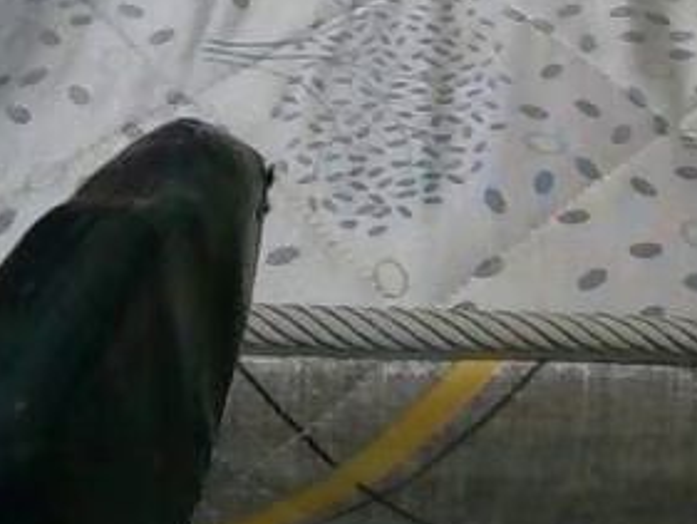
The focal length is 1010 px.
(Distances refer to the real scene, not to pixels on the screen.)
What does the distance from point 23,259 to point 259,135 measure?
22.0 centimetres

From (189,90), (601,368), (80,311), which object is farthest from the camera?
(189,90)

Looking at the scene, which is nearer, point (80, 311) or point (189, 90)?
point (80, 311)

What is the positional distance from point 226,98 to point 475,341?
4.12 inches

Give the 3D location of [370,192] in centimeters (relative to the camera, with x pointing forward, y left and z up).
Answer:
(27.9, -0.7, 1.9)

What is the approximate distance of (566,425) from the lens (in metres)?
0.256

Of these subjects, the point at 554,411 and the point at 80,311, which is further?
the point at 554,411

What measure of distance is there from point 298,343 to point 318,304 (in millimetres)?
11

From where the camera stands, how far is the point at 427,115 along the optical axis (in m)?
0.294

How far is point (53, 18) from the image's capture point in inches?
12.51

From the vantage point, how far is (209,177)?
89 mm

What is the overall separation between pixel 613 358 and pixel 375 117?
0.098m

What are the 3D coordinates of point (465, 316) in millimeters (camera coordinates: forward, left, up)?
(257, -30, -14)

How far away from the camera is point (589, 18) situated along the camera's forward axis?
315 millimetres

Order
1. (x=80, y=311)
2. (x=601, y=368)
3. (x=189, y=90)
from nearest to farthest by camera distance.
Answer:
(x=80, y=311)
(x=601, y=368)
(x=189, y=90)

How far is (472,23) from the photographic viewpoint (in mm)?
315

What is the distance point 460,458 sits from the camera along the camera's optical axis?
0.262 metres

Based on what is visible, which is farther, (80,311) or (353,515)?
(353,515)

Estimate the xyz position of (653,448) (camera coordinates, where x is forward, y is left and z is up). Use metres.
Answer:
(0.257, -0.078, -0.048)

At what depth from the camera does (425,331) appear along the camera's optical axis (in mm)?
256

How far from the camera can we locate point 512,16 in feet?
1.036

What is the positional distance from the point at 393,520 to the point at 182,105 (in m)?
0.129

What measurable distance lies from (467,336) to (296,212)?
0.058 metres
